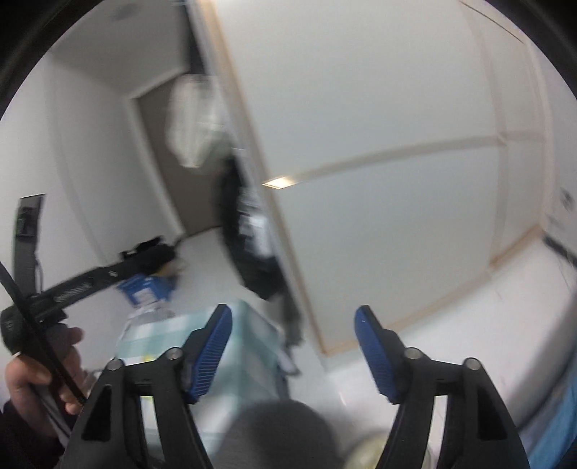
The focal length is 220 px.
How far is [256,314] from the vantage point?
2.002ft

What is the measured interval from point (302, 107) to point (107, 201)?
6.097 feet

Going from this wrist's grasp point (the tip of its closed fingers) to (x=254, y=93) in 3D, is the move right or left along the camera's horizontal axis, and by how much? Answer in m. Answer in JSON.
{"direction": "left", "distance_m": 0.072}

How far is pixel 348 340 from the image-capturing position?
662mm

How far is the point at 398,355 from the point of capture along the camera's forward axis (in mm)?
84

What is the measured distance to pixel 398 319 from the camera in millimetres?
666

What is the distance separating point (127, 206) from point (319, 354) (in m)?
2.04

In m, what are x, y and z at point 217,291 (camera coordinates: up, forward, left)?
(-0.283, 1.431, 0.531)

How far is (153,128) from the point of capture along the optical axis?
6.404ft

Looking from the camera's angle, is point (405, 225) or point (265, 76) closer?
point (265, 76)

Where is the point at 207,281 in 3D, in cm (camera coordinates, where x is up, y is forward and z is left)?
(-24.1, 158.0, 66.3)

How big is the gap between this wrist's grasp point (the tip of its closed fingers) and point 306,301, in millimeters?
430

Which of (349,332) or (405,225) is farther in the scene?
(349,332)

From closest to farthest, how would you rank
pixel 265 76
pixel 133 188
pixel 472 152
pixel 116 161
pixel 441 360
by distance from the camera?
pixel 265 76
pixel 472 152
pixel 441 360
pixel 116 161
pixel 133 188

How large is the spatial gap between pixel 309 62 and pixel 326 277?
470 mm

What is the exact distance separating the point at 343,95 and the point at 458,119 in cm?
33.2

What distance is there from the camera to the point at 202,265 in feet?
6.02

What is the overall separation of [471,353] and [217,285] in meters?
1.53

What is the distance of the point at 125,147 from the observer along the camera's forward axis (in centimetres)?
166.1

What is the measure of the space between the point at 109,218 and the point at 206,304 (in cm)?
111.4

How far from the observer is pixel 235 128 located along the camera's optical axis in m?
0.34

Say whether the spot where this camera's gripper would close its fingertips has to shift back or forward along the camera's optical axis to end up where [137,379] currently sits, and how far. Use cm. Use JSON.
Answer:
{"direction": "back", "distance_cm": 6.8}

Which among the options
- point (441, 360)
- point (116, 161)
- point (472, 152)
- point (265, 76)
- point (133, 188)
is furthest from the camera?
point (133, 188)

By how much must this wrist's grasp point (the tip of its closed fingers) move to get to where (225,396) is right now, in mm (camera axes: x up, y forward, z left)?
(-233, 201, 128)

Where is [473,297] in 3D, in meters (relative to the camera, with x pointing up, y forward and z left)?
(-0.211, 0.735, -0.789)

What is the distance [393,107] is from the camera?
35.8 cm
